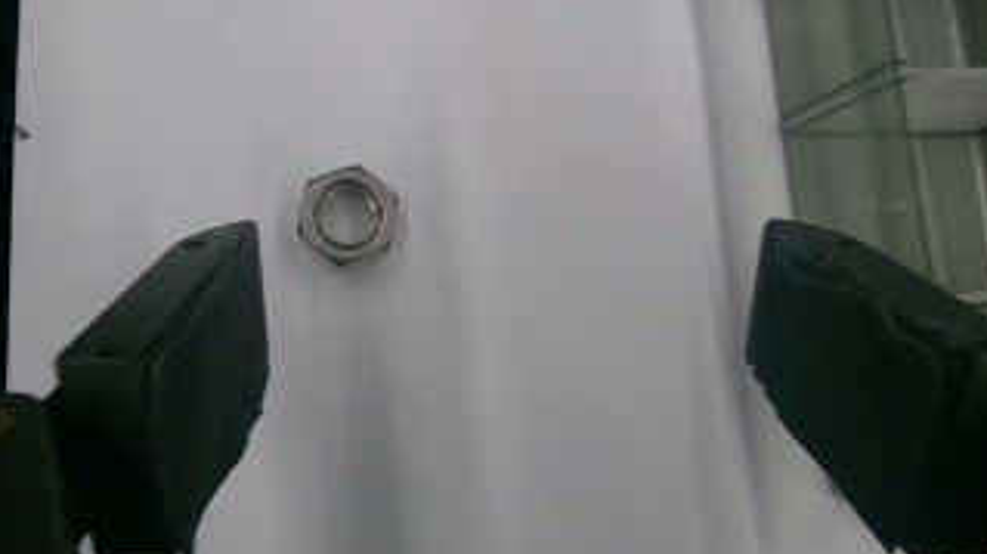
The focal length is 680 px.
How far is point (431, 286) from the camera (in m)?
0.160
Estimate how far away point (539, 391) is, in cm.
16.0
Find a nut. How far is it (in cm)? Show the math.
Pixel: (351, 187)
Opposite edges: (311, 180), (383, 252)
Apparent size = sqrt((383 - 311)**2 + (252 - 180)**2) = 102 px
True size ~ 2.3 cm
Depth = focal length * true size / apparent size = 680 * 2.3 / 102 = 15.3 cm
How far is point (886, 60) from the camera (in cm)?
14.4
